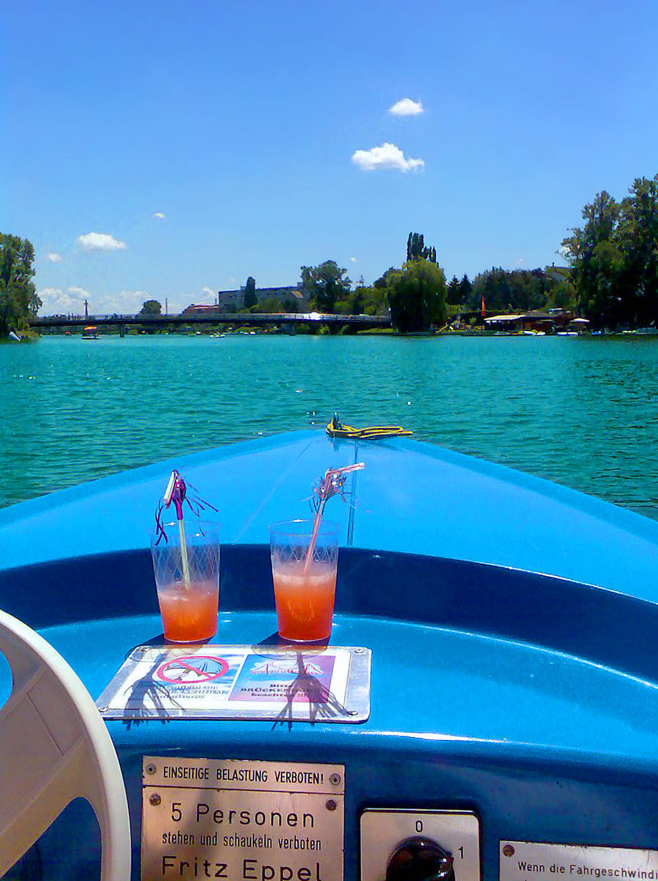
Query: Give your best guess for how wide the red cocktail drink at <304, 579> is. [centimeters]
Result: I'd put it at 6.9 centimeters.
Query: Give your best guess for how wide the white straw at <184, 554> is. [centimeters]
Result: I'd put it at 0.7 centimeters.
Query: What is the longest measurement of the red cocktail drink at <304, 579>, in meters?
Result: It measures roughly 0.135 meters.
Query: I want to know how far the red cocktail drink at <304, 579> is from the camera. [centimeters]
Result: Close to 140.7 centimeters.
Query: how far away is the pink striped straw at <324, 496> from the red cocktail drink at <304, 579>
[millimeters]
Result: 94 millimeters
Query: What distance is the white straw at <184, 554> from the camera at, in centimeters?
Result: Maybe 138.9 centimeters.
